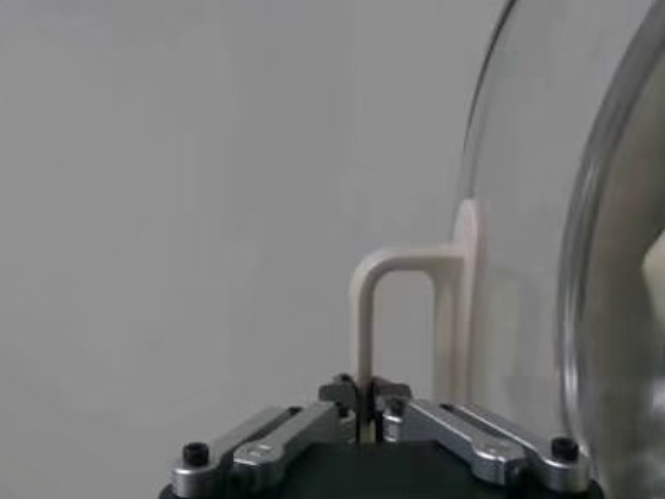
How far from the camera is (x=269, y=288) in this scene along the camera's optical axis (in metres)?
0.53

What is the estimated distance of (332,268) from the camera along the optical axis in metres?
0.53

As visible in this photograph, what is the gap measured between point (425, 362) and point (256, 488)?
40.1 cm

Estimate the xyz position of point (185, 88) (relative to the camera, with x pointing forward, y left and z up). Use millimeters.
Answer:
(531, 140, 153)

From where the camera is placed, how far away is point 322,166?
0.52 m

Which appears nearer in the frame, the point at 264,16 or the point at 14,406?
the point at 264,16

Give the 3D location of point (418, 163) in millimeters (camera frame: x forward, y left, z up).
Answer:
(521, -81, 80)

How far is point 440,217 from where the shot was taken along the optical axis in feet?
1.72

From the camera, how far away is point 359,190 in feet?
1.72

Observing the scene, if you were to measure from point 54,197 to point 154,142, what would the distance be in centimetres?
11.5

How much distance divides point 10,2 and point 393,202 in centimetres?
42.2

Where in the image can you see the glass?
(633, 197)

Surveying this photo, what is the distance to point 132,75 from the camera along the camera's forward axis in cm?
53.7

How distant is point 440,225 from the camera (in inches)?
20.62

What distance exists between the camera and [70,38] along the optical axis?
0.54 meters

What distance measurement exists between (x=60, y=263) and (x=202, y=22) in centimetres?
27.2
